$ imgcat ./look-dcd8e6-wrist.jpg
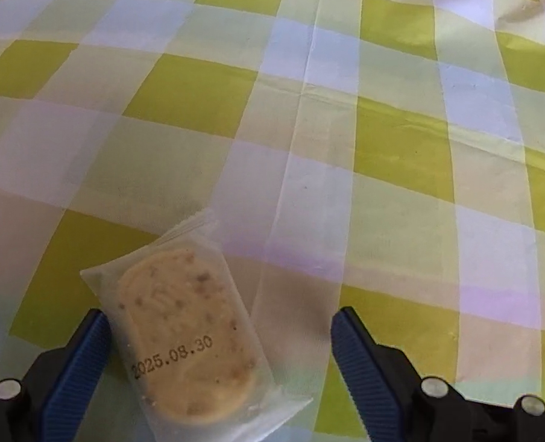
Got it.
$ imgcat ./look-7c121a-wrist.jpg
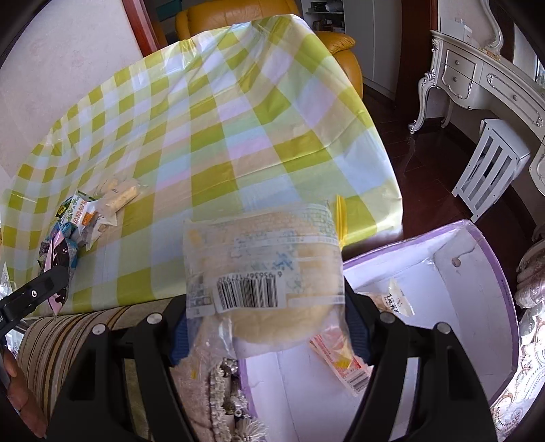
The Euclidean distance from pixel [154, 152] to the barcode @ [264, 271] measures 340 millimeters.
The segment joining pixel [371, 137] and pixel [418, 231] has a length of 814 millimeters.
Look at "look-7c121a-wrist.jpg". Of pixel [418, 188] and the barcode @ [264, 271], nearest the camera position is the barcode @ [264, 271].
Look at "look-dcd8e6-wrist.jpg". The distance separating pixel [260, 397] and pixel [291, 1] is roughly 236 millimeters.
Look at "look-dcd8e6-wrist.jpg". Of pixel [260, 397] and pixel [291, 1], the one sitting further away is pixel [291, 1].
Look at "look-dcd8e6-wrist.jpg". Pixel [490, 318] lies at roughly 141 millimeters from the camera.
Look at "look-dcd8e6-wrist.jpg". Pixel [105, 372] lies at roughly 107 millimeters from the camera.
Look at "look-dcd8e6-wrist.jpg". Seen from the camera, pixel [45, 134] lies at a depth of 150 millimeters.
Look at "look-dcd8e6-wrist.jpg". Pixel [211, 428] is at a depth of 93 millimeters.
